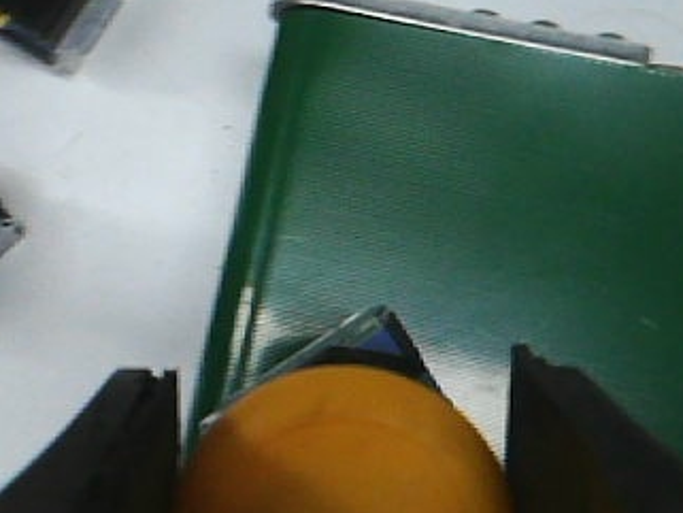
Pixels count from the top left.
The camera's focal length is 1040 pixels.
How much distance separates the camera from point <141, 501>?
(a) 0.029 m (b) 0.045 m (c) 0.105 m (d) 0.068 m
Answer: (c) 0.105 m
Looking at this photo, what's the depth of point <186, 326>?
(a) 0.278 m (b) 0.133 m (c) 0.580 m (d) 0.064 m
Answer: (a) 0.278 m
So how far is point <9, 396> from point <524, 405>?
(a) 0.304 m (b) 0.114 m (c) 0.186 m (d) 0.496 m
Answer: (c) 0.186 m
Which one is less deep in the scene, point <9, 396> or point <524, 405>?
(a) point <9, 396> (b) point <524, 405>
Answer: (b) point <524, 405>
